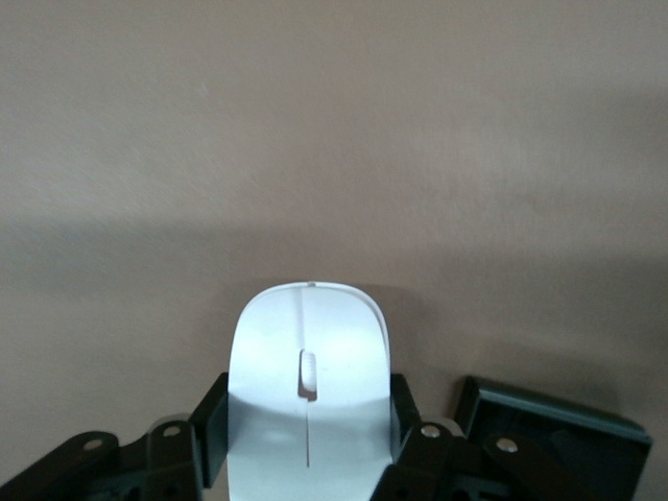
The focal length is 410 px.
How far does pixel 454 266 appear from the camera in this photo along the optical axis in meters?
0.17

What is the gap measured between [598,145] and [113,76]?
0.20 m

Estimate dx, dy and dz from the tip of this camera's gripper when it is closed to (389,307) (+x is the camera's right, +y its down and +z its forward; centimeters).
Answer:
(3.2, -4.0, 0.6)

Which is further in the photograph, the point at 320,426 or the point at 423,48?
the point at 423,48

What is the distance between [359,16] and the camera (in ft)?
0.54

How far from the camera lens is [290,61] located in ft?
0.54

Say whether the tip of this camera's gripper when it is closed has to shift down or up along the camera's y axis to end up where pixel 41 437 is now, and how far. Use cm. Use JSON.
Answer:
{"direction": "down", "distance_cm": 2.0}

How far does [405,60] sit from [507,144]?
0.178ft

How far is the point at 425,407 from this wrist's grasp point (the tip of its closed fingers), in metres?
0.05

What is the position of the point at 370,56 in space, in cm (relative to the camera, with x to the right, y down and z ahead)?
(1.3, -8.1, 16.4)

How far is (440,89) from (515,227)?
0.06 metres

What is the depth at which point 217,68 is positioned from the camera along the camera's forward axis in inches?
6.57

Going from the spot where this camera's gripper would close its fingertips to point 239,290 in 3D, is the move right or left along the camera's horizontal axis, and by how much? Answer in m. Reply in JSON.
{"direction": "left", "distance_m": 0.031}

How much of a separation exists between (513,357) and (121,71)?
204 mm

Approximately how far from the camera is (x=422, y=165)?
0.546ft

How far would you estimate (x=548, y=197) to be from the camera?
166 millimetres

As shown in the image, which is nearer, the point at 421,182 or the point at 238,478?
the point at 238,478

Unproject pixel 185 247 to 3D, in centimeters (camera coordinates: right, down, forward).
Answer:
(-6.5, -0.3, 17.2)

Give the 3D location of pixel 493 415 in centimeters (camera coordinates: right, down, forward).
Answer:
(6.1, 6.3, 15.8)

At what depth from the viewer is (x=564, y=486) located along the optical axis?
92mm

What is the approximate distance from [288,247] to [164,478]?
0.10 metres

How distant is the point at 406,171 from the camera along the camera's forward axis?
0.547ft

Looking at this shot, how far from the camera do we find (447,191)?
16.7 centimetres

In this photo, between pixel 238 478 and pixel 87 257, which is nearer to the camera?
pixel 238 478

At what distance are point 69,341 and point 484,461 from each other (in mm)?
173
